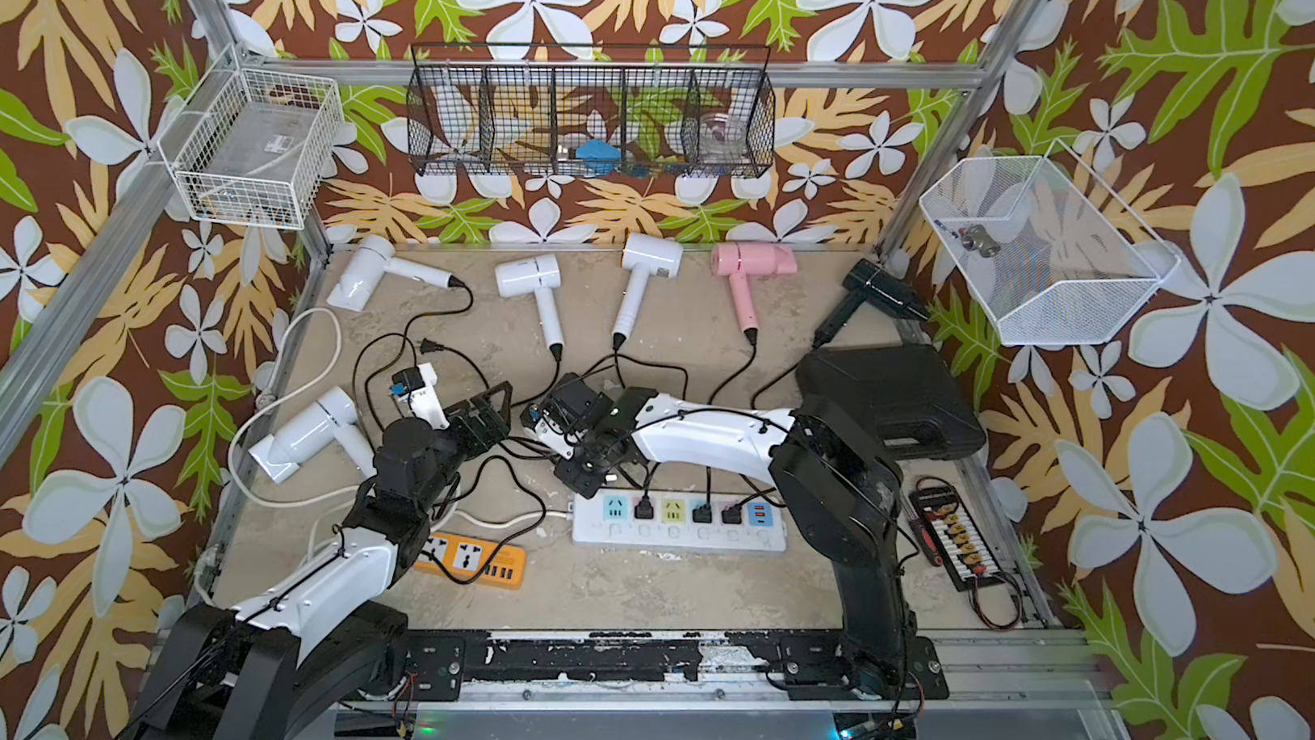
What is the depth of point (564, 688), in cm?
74.8
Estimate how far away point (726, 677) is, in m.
0.759
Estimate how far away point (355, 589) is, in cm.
55.6
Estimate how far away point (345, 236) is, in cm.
125.9
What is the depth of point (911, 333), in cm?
116.9
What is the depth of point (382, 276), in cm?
115.6
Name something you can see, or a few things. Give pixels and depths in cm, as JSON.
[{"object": "white wire basket", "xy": [256, 150], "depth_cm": 86.5}, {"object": "black hair dryer", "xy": [873, 283], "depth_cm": 110.9}, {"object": "black wire basket", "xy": [487, 111], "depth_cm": 98.3}, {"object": "pink hair dryer", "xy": [736, 261], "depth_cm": 113.6}, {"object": "black plastic tool case", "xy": [922, 412], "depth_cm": 91.9}, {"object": "white hair dryer", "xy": [372, 258], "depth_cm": 114.2}]
